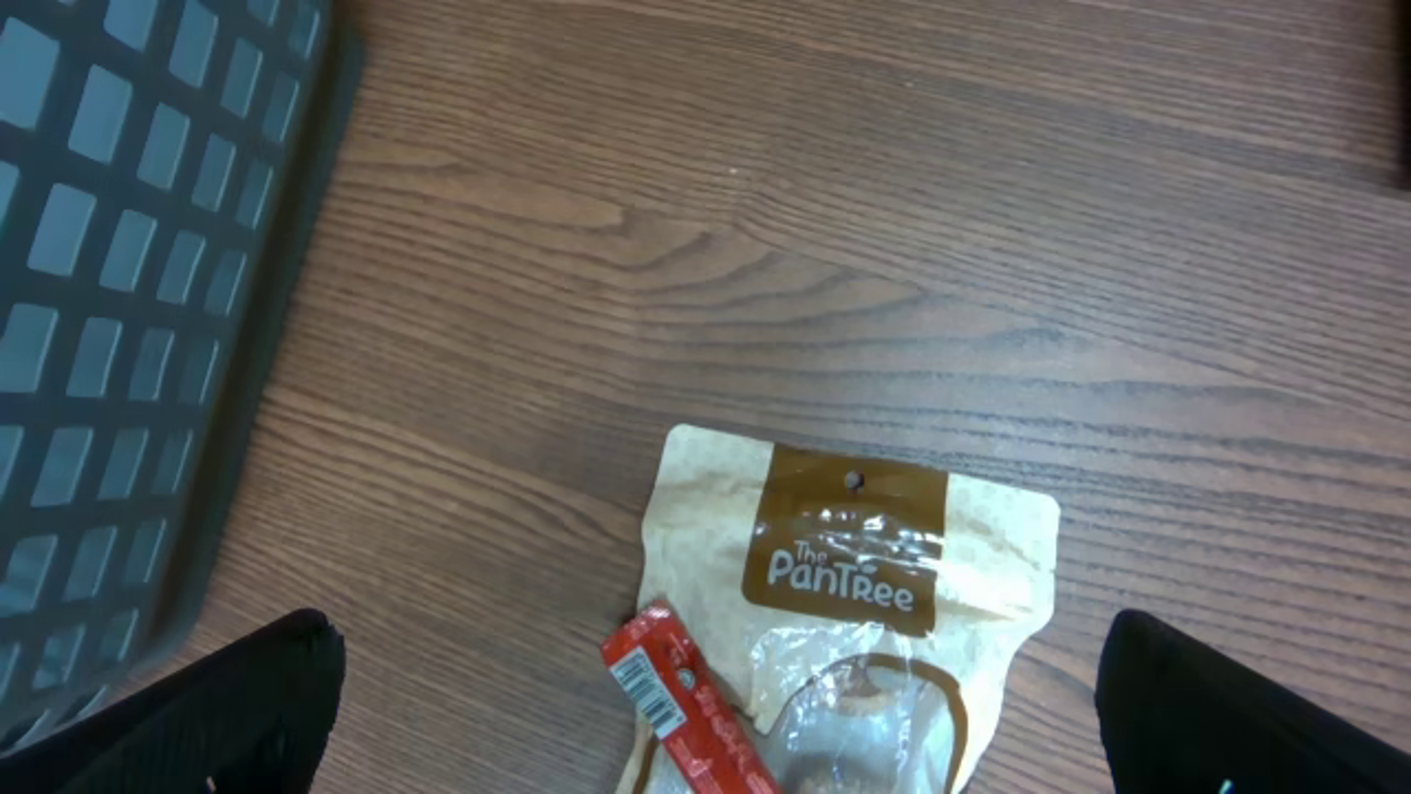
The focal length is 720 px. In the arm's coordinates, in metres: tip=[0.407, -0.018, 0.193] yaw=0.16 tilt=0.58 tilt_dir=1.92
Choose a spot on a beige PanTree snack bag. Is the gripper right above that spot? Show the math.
Beige PanTree snack bag: at (849, 572)
Where the gripper would land: (765, 540)
Gap right in the image ≈ 0.033 m
Gap up in the image ≈ -0.011 m
Image right, in the arm's axes = (cos(yaw), sin(yaw)) = (cos(0.16), sin(0.16)) = (0.987, 0.159)
Image up, in the arm's axes = (-sin(yaw), cos(yaw)) = (-0.159, 0.987)
Move = gap right × image right + gap up × image up = 0.033 × (0.987, 0.159) + (-0.011) × (-0.159, 0.987) = (0.034, -0.006) m
Goal = tip + move = (0.407, -0.018) + (0.034, -0.006) = (0.441, -0.024) m
Length of the move = √(0.034² + (-0.006)²) = 0.035 m
Lined up (within 0.02 m)? 0.035 ≥ 0.02, so no
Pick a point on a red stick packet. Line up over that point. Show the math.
Red stick packet: at (653, 658)
Where the gripper would land: (765, 540)
Gap right in the image ≈ -0.044 m
Gap up in the image ≈ -0.045 m
Image right, in the arm's axes = (cos(yaw), sin(yaw)) = (cos(0.16), sin(0.16)) = (0.987, 0.159)
Image up, in the arm's axes = (-sin(yaw), cos(yaw)) = (-0.159, 0.987)
Move = gap right × image right + gap up × image up = -0.044 × (0.987, 0.159) + (-0.045) × (-0.159, 0.987) = (-0.036, -0.051) m
Goal = tip + move = (0.407, -0.018) + (-0.036, -0.051) = (0.371, -0.069) m
Length of the move = √((-0.036)² + (-0.051)²) = 0.062 m
Already lined up (within 0.02 m)? 0.062 ≥ 0.02, so no
